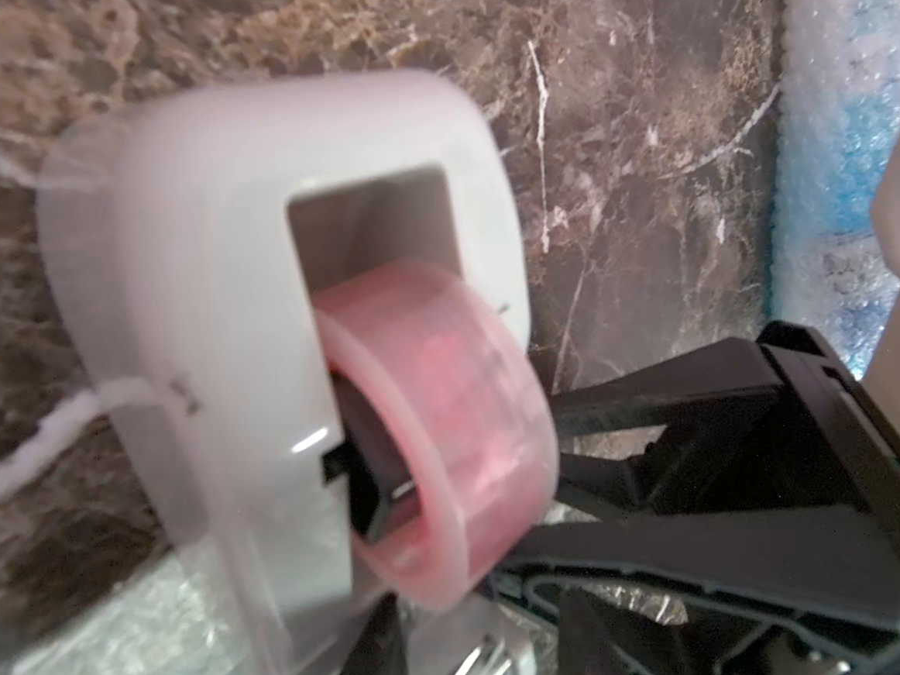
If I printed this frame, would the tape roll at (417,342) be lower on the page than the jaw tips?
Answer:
No
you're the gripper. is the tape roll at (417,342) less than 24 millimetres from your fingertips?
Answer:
No
